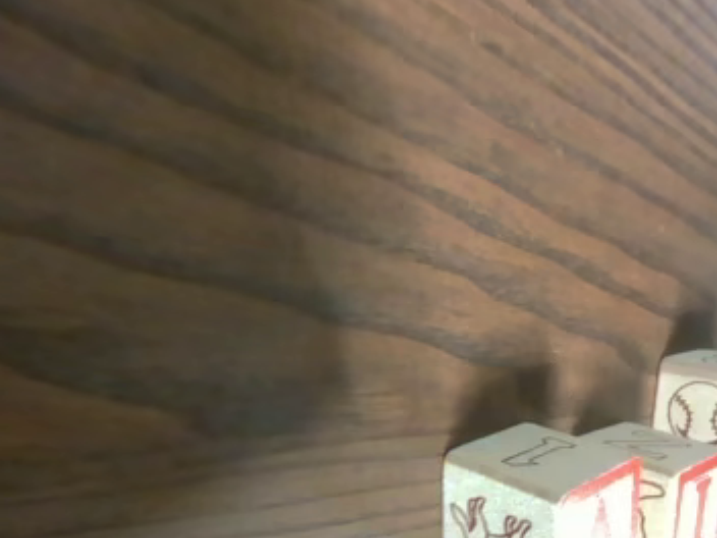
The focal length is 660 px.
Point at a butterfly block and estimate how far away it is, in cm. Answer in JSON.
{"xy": [540, 486], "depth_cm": 12.5}
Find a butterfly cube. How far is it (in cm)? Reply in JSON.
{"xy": [685, 465], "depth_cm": 15.7}
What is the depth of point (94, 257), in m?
0.088
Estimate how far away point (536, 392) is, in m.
0.162
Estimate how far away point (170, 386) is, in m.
0.098
